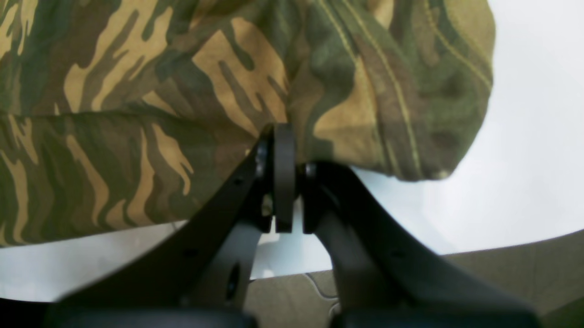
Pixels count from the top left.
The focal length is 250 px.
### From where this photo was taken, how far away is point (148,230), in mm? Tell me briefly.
Estimated at 151 millimetres.

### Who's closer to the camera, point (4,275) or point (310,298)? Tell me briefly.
Point (4,275) is the nearer one.

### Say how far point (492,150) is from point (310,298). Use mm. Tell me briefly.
~1043 millimetres

